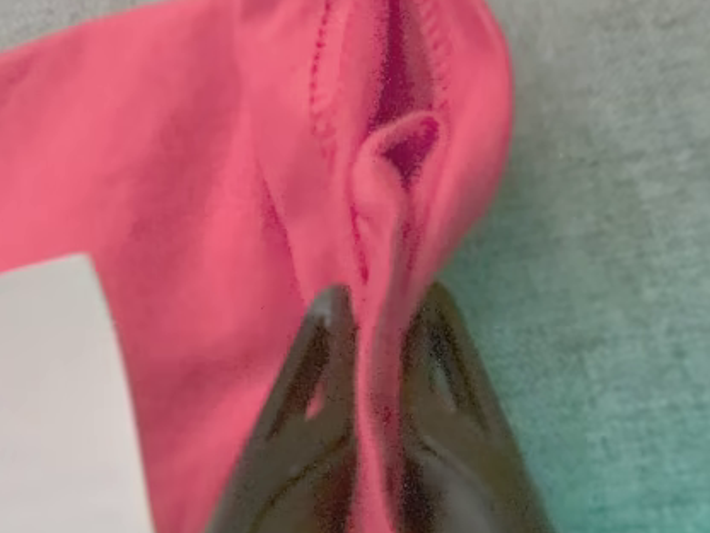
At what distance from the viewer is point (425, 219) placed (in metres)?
0.094

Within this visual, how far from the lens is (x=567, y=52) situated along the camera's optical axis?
11.6 centimetres

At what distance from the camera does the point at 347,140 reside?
0.334ft

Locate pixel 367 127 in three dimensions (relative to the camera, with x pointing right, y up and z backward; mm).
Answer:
(2, 17, -104)

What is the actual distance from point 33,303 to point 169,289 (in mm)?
19

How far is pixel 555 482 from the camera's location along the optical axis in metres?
0.094

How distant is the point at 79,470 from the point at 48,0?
9.7 centimetres

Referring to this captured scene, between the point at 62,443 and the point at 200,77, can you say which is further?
the point at 200,77

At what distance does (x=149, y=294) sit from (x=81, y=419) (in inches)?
0.78

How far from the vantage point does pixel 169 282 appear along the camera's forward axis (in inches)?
4.34

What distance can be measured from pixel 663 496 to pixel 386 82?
5.9cm

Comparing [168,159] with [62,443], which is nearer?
[62,443]

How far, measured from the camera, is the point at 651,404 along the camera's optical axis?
94 mm

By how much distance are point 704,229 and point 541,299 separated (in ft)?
0.069

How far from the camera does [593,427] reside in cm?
9.5

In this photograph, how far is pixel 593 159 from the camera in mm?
108

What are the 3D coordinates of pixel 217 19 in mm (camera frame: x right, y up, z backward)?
(-20, 36, -123)

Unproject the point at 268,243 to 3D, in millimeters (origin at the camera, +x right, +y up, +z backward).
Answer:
(-11, 3, -109)

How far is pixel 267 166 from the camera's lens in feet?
0.353
